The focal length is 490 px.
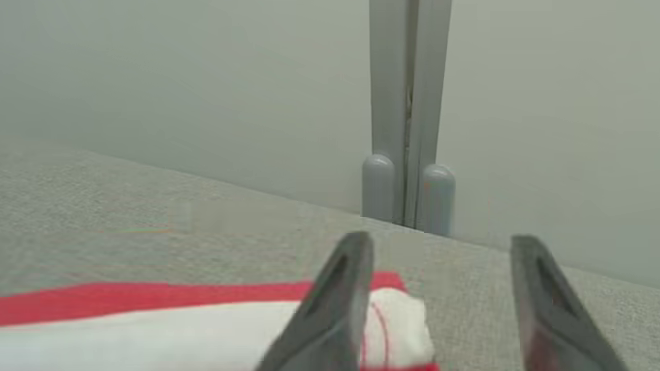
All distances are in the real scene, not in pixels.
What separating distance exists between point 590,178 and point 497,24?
0.603 feet

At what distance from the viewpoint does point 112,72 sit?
652 millimetres

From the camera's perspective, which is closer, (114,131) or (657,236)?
(657,236)

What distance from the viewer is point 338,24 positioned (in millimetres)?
501

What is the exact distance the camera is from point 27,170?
35.1 centimetres

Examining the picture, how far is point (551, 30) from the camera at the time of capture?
0.42m

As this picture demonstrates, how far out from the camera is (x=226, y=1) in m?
0.54

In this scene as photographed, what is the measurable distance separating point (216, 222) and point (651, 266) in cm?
46.7

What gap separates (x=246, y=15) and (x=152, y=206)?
291mm

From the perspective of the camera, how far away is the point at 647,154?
435mm

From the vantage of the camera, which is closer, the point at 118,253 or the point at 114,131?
the point at 118,253

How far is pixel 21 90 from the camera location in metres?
0.73

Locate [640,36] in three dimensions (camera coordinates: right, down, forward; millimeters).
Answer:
(265, -130, 388)

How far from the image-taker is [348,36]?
1.649ft

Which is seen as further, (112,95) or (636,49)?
(112,95)

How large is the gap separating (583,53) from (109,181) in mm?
389

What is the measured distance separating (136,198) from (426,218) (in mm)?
347

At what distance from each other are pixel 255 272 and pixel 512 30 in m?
0.33

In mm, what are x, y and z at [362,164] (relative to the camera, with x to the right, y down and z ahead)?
(39, -24, 577)

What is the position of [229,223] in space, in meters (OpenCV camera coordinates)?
(-0.056, 0.022, 0.300)

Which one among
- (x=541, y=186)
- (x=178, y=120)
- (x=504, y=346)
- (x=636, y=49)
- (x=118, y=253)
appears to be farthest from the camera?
(x=178, y=120)

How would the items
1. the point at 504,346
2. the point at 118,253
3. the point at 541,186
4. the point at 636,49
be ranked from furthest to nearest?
the point at 541,186, the point at 636,49, the point at 118,253, the point at 504,346

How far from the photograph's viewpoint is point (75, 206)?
312 mm
